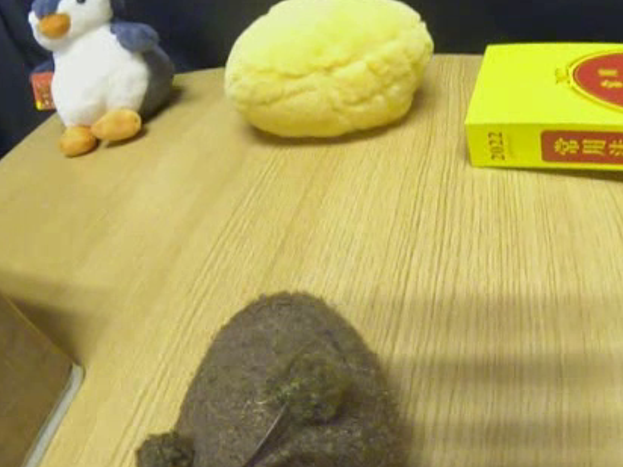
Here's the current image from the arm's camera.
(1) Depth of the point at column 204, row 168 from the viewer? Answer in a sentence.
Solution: The distance between the lens and the point at column 204, row 168 is 16.3 inches.
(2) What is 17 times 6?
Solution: 17 times 6 is 102.
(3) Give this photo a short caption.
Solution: Plush toys and a thick book on a table
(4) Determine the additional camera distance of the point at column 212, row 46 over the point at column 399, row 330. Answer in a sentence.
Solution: The additional distance from the camera to the point at column 212, row 46, beyond the point at column 399, row 330, is 17.8 inches.
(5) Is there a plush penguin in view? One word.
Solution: Yes
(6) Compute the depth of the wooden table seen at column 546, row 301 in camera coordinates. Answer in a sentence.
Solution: Relative to the camera, the wooden table seen at column 546, row 301 sits at a depth of 9.1 inches.
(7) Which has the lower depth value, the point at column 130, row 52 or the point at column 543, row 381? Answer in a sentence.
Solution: Of the point at column 130, row 52 and the point at column 543, row 381, the camera is closer to the point at column 543, row 381.
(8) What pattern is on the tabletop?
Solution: Fine wood grain lines
